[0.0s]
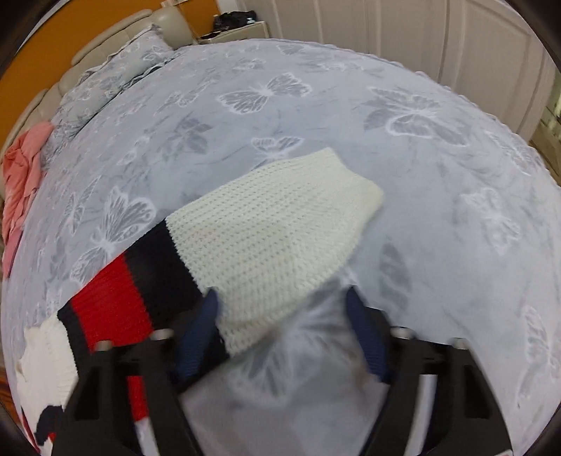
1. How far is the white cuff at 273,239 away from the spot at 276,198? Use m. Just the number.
0.032
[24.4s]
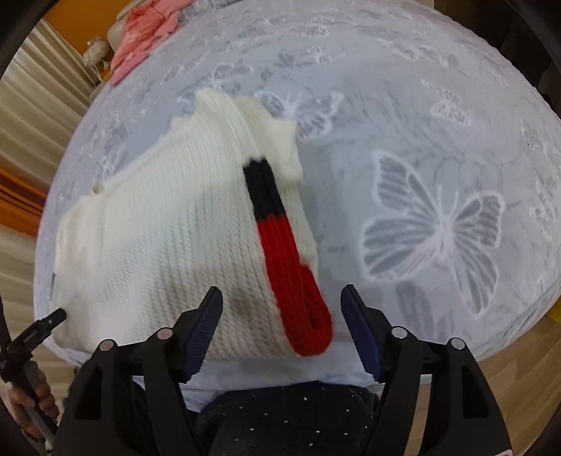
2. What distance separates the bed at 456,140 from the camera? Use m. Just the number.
0.152
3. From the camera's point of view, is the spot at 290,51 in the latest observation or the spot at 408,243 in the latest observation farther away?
spot at 290,51 in the latest observation
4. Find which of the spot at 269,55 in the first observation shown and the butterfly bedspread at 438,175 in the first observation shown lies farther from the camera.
spot at 269,55 in the first observation shown
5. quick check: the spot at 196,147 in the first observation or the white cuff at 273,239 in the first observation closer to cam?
white cuff at 273,239 in the first observation
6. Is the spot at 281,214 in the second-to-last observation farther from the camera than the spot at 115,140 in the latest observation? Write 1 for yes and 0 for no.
0
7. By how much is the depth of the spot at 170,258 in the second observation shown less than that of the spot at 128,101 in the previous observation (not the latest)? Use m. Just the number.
0.331
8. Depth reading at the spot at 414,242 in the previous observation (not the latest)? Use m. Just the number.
0.125
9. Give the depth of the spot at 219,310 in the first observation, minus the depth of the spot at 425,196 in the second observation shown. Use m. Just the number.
-0.028
